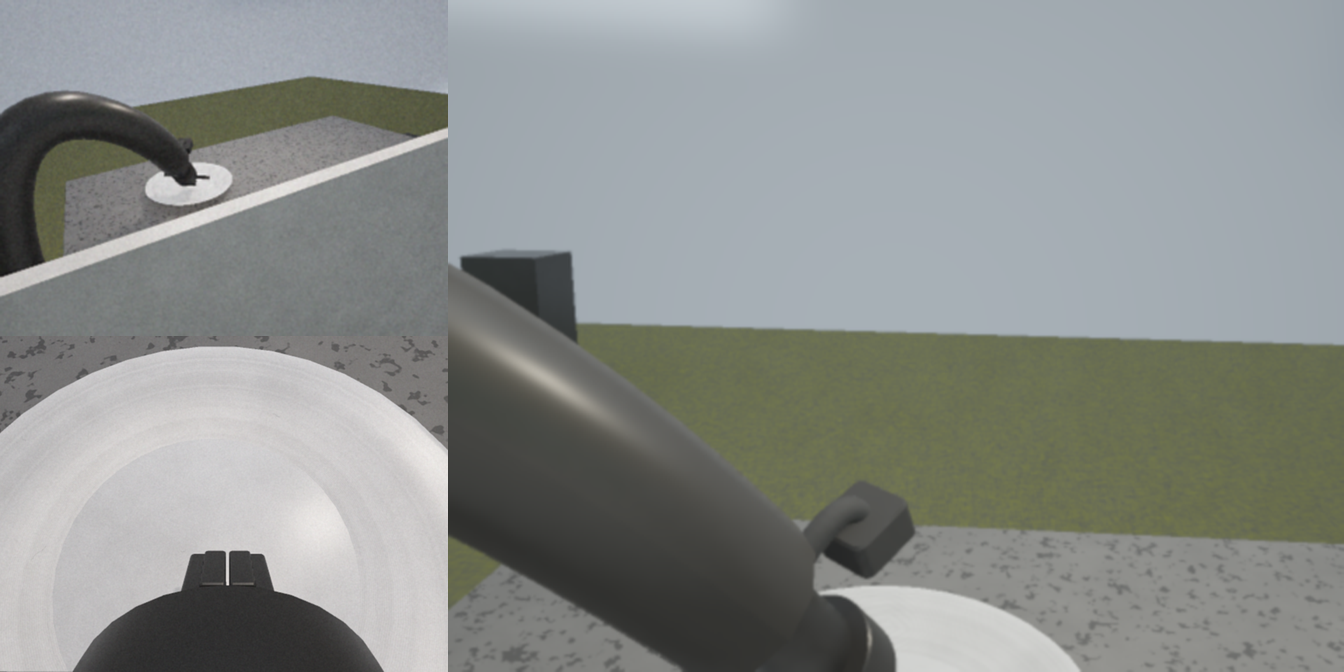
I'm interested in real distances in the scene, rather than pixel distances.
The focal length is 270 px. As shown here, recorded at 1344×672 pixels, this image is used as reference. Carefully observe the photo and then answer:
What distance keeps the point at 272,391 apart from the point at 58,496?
133 millimetres

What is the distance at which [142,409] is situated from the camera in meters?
0.160

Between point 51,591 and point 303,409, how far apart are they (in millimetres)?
161

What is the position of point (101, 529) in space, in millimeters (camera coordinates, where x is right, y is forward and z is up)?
(-63, 139, -13)

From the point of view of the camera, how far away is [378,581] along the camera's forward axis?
12.1 cm

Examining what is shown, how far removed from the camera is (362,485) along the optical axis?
0.451ft

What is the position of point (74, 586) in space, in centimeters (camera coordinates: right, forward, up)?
(-7.1, 12.8, -3.9)

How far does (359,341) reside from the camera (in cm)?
19.4

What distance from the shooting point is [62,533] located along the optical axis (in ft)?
0.455

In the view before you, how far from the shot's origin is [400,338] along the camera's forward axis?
193 mm

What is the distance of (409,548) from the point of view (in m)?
0.122

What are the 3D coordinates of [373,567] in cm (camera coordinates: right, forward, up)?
(6.9, 12.4, -3.0)

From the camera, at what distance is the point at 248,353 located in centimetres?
16.0

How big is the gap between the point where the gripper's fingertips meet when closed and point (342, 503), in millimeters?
72

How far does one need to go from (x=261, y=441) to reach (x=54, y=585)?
0.426ft

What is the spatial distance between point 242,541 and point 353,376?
0.139 m

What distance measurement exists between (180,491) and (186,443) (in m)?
0.032

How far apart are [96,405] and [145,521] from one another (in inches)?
2.99

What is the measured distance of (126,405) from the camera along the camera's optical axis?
6.26 inches
